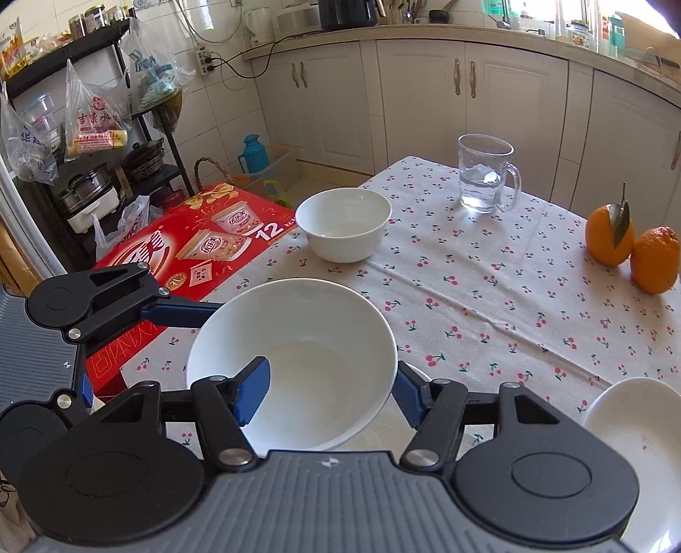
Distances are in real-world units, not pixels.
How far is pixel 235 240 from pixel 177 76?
890mm

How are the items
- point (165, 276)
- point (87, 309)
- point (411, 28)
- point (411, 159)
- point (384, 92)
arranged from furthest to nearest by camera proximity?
point (384, 92), point (411, 28), point (411, 159), point (165, 276), point (87, 309)

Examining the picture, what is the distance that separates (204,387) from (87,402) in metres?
0.071

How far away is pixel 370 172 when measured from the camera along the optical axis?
1.500 meters

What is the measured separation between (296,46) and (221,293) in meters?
1.425

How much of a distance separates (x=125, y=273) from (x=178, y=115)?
4.066ft

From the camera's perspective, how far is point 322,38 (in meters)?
1.066

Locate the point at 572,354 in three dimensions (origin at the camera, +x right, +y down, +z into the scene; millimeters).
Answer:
(240, 62, 241)

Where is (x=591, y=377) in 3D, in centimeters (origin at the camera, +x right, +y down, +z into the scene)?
(25.1, 8.2, 21.7)

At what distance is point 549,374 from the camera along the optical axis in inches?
9.25

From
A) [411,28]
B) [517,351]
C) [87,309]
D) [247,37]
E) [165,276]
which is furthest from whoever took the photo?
[247,37]

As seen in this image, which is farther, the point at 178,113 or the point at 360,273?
the point at 178,113

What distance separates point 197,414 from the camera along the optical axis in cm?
7.4

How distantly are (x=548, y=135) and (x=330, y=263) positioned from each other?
987 mm

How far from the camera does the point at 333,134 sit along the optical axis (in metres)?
1.487

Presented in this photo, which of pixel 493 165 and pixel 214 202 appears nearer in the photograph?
pixel 493 165

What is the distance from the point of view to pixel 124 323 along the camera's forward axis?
144 mm

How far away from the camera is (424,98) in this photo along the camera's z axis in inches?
40.69

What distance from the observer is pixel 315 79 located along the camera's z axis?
129.7 cm

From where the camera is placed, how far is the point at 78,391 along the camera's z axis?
10.1 centimetres

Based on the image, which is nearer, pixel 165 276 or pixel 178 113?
pixel 165 276

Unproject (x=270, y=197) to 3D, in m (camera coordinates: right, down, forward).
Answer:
(-0.280, -0.448, 1.435)

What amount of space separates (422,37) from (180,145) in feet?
4.226
